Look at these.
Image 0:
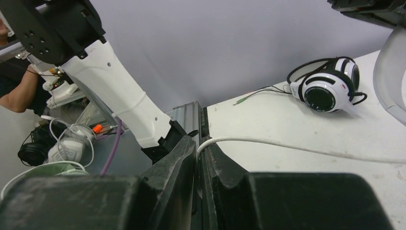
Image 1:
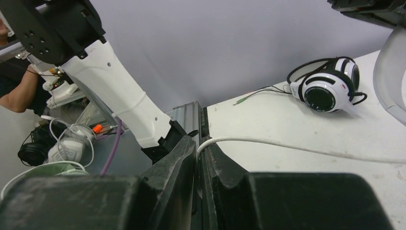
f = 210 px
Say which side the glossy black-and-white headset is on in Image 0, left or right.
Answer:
right
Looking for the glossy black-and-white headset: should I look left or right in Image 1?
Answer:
right
